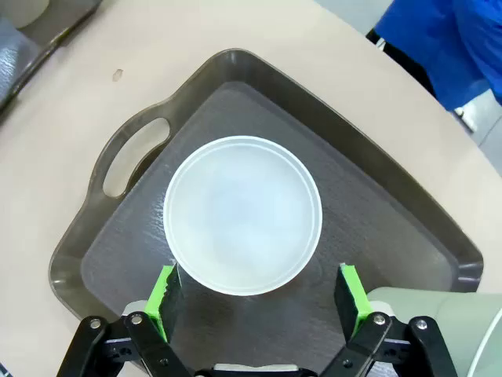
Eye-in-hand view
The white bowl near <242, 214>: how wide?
11.4 centimetres

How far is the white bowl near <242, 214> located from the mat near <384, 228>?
14.7 centimetres

